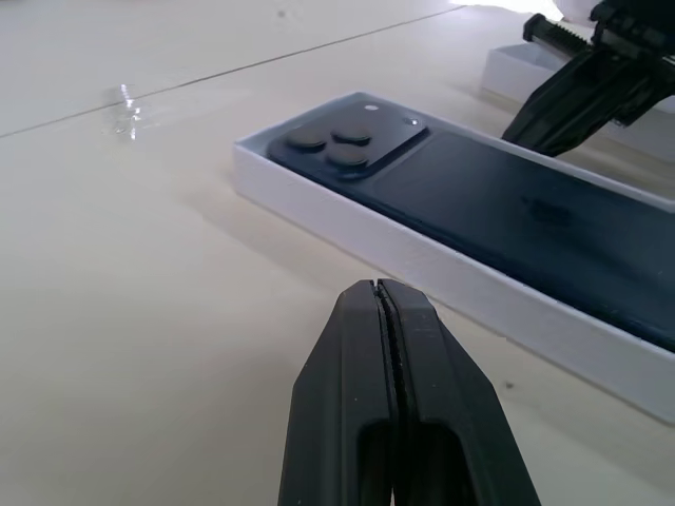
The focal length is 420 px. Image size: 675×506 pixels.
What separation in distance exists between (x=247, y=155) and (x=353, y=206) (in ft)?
0.16

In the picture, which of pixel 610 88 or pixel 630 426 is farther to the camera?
pixel 610 88

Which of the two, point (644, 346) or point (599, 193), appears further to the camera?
point (599, 193)

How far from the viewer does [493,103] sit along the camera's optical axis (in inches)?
11.36

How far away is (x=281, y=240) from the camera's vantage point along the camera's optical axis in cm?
15.5

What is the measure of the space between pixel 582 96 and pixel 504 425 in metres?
0.19

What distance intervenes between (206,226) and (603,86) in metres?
0.19

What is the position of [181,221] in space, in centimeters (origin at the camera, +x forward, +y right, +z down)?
(15.7, -5.9, -1.2)

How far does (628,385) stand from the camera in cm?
11.3

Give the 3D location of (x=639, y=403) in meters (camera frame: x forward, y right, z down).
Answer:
(0.114, 0.083, 0.041)

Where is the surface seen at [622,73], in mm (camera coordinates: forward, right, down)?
(185, 128, -82)

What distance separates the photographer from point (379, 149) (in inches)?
6.57

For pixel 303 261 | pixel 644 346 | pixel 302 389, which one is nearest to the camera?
pixel 302 389

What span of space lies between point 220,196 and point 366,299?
0.356 ft

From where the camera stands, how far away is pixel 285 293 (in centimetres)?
13.4

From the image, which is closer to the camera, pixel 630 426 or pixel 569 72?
pixel 630 426

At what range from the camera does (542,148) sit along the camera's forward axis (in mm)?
195

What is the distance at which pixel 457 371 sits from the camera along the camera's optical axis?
6.5 cm

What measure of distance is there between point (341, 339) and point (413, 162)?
0.11 meters

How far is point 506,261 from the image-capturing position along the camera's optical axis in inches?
4.85

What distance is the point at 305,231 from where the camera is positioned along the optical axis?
0.522 feet

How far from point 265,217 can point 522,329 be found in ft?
0.33

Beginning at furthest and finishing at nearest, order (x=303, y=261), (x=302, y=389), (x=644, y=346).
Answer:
(x=303, y=261), (x=644, y=346), (x=302, y=389)
